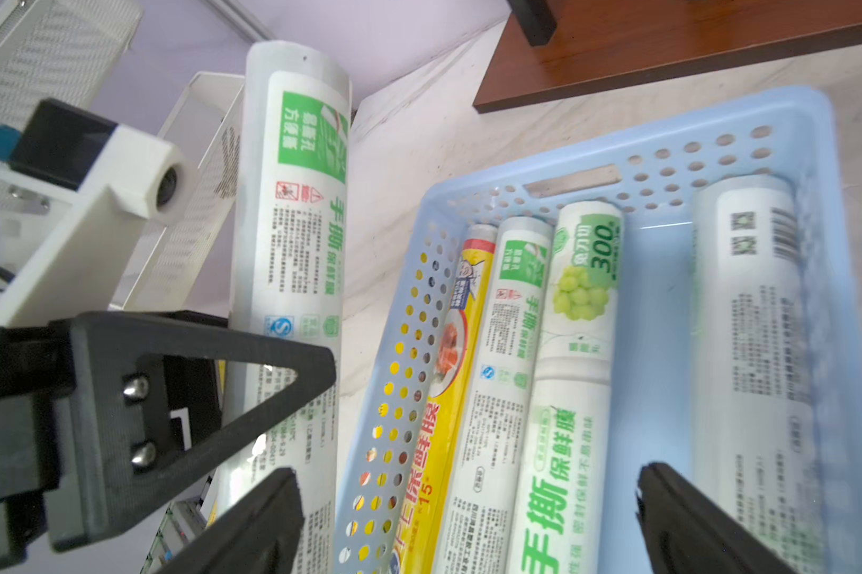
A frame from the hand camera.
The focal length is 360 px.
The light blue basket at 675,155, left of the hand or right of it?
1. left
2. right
2
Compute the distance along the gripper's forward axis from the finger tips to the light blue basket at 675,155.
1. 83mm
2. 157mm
2
